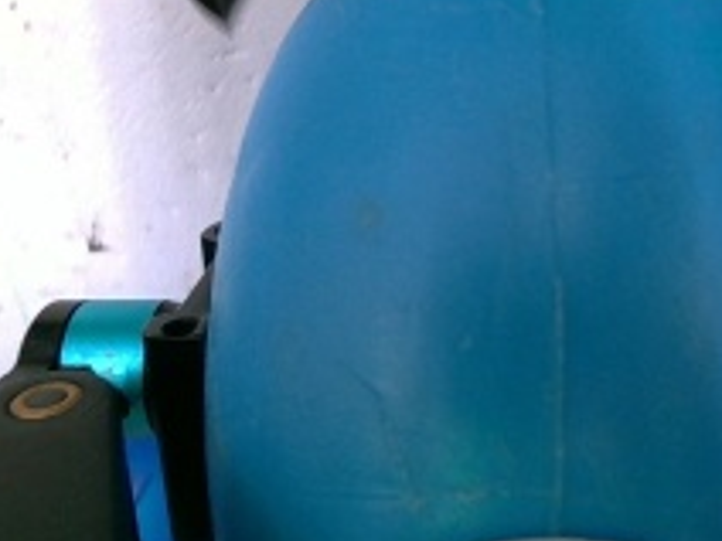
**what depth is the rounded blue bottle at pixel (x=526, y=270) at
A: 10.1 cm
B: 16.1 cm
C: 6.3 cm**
C: 6.3 cm

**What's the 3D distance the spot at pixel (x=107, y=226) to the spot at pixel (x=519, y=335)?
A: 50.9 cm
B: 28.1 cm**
B: 28.1 cm

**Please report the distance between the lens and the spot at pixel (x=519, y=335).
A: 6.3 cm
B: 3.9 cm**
A: 6.3 cm

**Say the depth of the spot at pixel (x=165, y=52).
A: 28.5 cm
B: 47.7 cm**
A: 28.5 cm

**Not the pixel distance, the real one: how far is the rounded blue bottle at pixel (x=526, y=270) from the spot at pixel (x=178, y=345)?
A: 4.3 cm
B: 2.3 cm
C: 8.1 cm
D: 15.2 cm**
A: 4.3 cm

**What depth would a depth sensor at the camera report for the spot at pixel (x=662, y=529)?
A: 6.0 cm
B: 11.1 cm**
A: 6.0 cm

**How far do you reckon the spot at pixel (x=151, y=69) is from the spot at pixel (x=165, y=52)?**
0.9 cm

